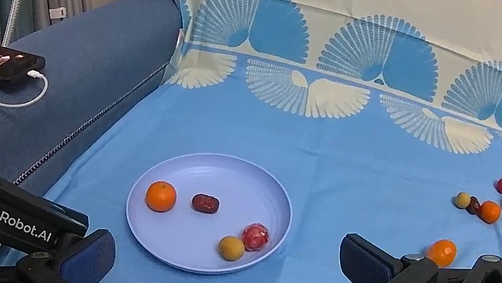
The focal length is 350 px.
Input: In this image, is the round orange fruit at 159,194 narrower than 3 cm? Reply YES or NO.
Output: NO
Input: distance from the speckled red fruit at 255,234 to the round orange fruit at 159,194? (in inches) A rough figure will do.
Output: Straight line: 5 in.
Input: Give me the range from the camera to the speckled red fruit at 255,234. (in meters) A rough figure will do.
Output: Looks like 0.38 m.
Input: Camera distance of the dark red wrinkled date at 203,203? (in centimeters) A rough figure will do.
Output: Looks like 43 cm.
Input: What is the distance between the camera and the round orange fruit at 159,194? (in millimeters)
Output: The camera is 425 mm from the round orange fruit at 159,194.
